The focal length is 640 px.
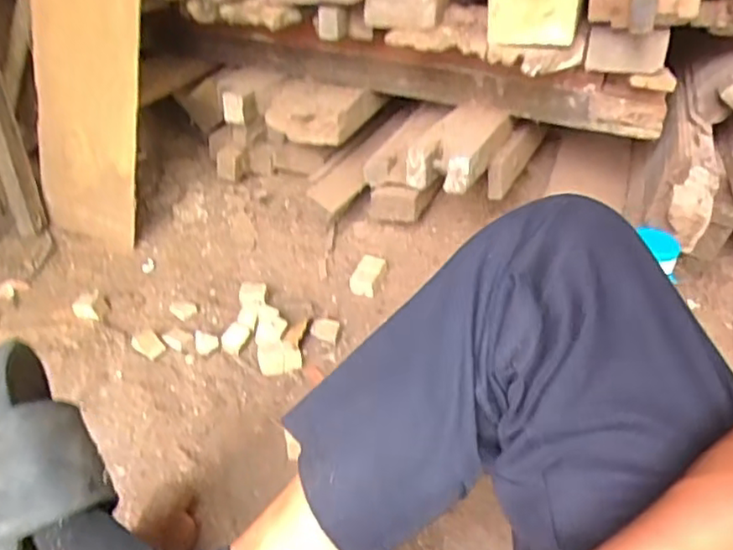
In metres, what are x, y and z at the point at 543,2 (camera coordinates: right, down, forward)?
(0.229, -0.351, 0.823)

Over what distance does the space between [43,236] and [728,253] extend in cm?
122.4

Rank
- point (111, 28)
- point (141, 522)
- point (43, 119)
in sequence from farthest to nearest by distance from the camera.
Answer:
point (43, 119), point (111, 28), point (141, 522)

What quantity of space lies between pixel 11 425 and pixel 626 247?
0.420 metres

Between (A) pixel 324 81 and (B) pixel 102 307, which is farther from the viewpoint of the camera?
(A) pixel 324 81

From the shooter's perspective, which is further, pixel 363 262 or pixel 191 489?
pixel 363 262

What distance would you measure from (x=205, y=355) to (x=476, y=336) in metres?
0.595

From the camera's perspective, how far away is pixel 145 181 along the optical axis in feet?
4.003

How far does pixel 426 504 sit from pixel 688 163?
2.268ft

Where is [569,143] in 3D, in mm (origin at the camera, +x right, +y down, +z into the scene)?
(376, -243, 1179)

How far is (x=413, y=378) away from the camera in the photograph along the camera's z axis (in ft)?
1.440

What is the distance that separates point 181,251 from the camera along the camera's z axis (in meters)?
1.103

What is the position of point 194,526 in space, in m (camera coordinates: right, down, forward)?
(-0.175, 0.256, 0.648)

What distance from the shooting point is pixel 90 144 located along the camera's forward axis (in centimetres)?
104.4

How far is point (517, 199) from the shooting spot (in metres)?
1.265

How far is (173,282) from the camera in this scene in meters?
1.043

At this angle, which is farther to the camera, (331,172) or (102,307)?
(331,172)

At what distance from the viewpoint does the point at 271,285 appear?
3.492 feet

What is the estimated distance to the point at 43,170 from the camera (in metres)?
1.076

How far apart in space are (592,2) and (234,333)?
2.209 feet

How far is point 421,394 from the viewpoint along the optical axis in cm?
43.0

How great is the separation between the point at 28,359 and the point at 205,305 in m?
0.530

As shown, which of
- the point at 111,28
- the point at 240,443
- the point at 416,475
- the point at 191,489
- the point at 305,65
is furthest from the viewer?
the point at 305,65
